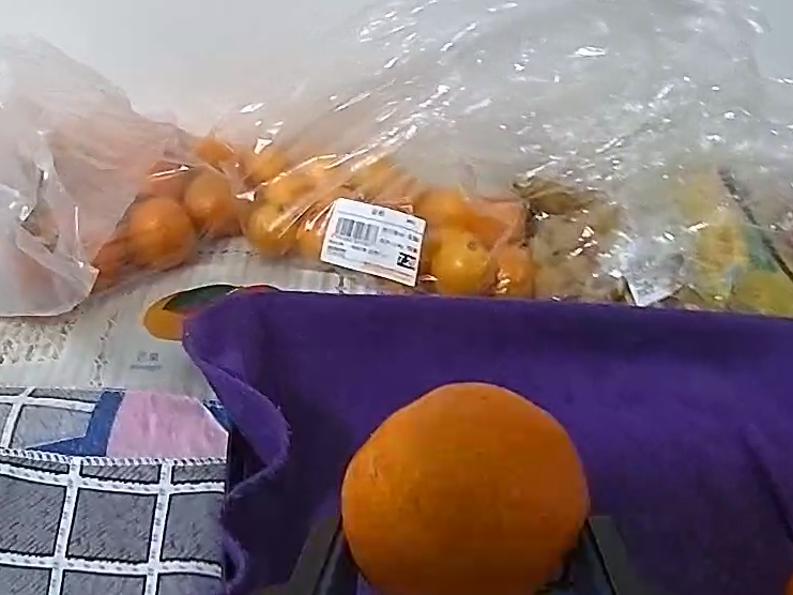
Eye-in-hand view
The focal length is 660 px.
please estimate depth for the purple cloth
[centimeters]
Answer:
32.9
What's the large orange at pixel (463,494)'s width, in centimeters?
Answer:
4.2
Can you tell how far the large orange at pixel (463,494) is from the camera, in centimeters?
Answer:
10.0
